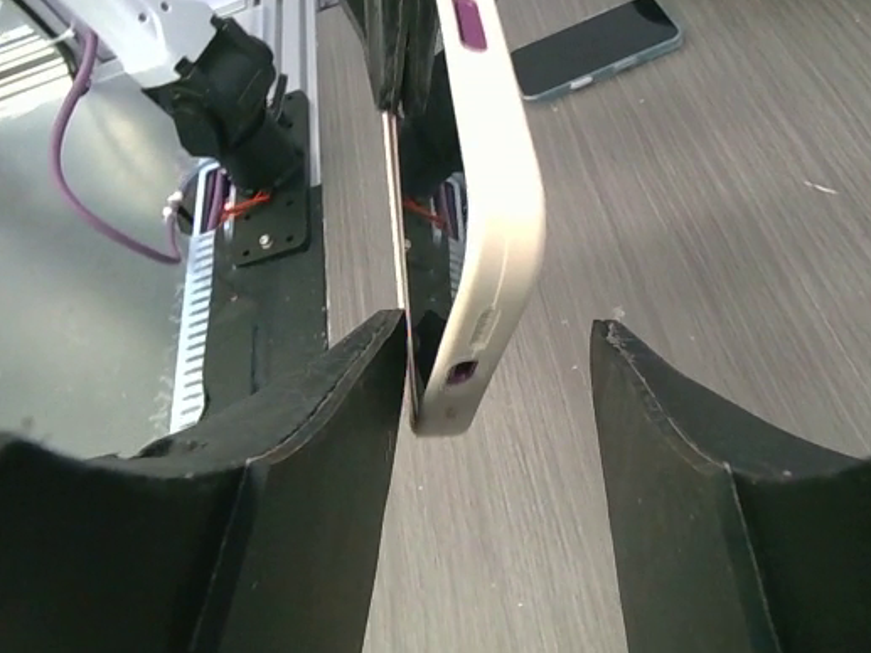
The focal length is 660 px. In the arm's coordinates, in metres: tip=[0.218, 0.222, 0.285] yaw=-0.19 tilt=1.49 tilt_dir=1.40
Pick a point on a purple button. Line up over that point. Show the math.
Purple button: at (474, 37)
Spot straight below the gripper: (610, 561)
Error right in the image ≈ 0.010 m, after correcting for the viewing angle (in raw pixels, the point is left of the landing spot)
Error up in the image ≈ 0.027 m
Image right, in the arm's axes = (cos(yaw), sin(yaw)) = (cos(-0.19), sin(-0.19)) = (0.982, -0.189)
Image up, in the arm's axes = (-sin(yaw), cos(yaw)) = (0.189, 0.982)
Move = error right * image right + error up * image up = 0.010 * (0.982, -0.189) + 0.027 * (0.189, 0.982) = (0.015, 0.025) m
Target = tip + move = (0.218, 0.222) + (0.015, 0.025) = (0.233, 0.247) m
Length of the move = sqrt(0.015^2 + 0.025^2) = 0.029 m
Lined up before moving (within 0.02 m)? 0.029 >= 0.02, so no
